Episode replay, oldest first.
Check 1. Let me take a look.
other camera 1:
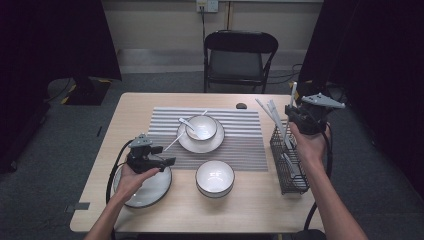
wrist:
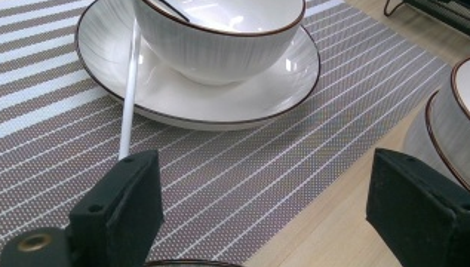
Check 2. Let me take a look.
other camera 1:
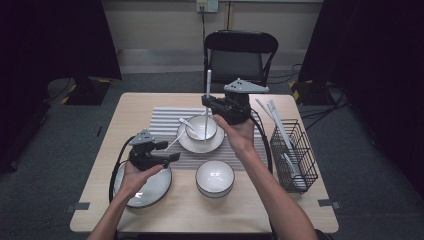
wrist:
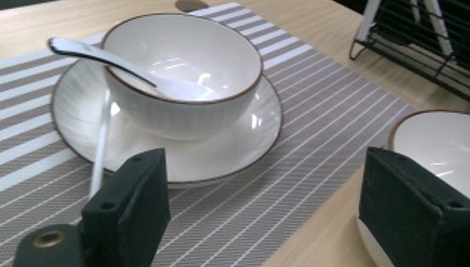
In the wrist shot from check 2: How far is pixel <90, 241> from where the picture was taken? The camera is 6.6 cm from pixel <90, 241>.
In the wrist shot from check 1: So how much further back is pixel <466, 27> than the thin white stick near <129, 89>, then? Pixel <466, 27> is 16.0 cm farther back.
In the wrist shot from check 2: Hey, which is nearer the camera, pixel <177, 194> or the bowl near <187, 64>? The closer one is pixel <177, 194>.
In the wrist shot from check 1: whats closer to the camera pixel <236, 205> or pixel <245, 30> Pixel <236, 205> is nearer the lens.
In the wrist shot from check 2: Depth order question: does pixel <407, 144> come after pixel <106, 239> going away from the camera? Yes
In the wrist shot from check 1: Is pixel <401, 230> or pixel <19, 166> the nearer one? Pixel <401, 230>, it seems.
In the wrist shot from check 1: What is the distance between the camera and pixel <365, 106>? 28.1 cm.
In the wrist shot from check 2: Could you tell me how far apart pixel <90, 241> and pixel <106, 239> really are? It comes to 0.3 cm.
